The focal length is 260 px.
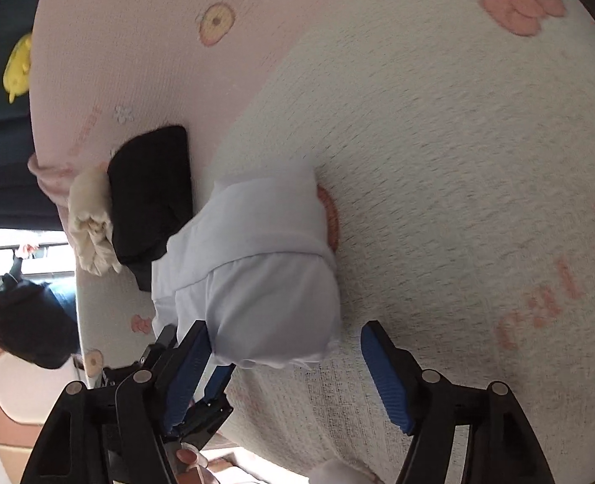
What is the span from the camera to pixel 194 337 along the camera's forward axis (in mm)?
93

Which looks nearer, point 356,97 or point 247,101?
point 356,97

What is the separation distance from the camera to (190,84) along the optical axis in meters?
0.334

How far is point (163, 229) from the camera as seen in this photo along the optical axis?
324 mm

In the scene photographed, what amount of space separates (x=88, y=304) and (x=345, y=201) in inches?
22.00

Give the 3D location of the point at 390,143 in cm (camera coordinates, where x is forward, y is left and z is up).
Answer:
(10.8, -4.3, 4.6)

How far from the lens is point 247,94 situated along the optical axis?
0.703 feet

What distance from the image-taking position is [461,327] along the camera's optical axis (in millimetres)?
82

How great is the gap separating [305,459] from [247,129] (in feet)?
0.963

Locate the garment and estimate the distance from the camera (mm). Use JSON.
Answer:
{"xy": [256, 266], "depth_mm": 112}

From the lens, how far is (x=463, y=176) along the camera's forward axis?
0.268ft

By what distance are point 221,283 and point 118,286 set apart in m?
0.492

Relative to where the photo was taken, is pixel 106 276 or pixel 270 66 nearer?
pixel 270 66

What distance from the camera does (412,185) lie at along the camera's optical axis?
0.101 metres

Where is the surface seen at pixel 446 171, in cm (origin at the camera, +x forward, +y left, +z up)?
(8.7, -5.9, 2.9)

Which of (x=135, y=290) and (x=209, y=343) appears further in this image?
(x=135, y=290)

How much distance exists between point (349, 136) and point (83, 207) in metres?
0.381

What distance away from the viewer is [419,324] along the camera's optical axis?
0.320 ft
